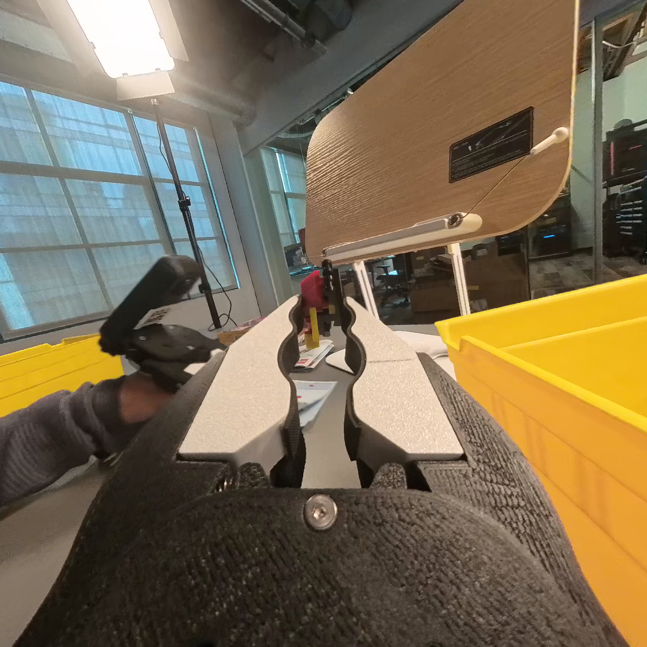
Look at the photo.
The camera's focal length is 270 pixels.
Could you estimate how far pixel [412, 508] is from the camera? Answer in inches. 2.0
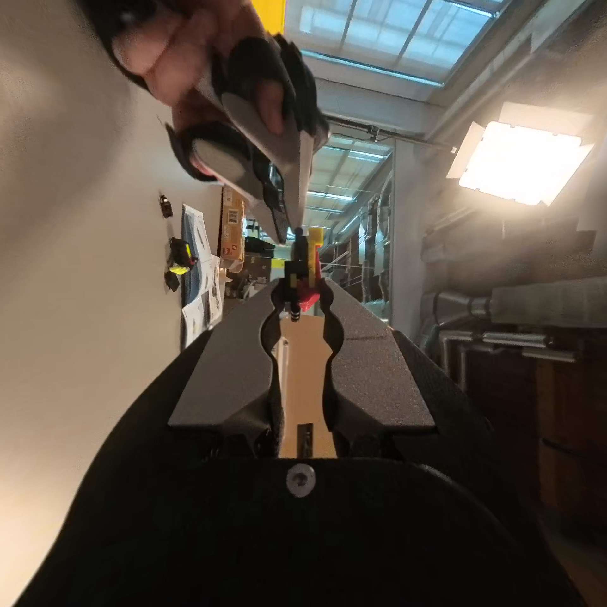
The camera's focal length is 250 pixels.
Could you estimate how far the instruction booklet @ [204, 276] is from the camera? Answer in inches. 13.7
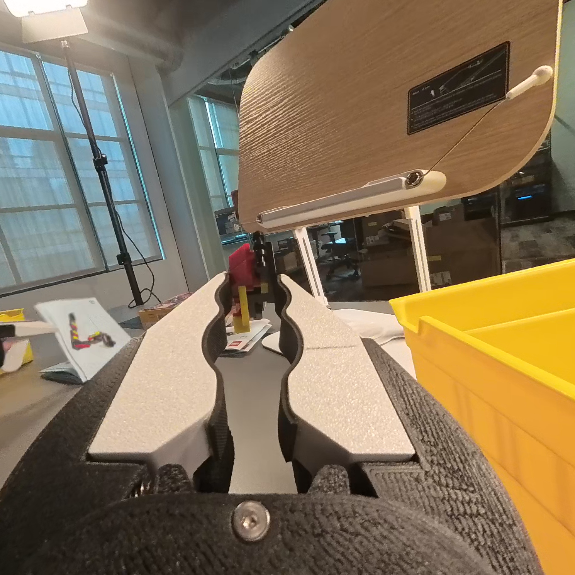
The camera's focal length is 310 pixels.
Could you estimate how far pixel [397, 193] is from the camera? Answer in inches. 10.9
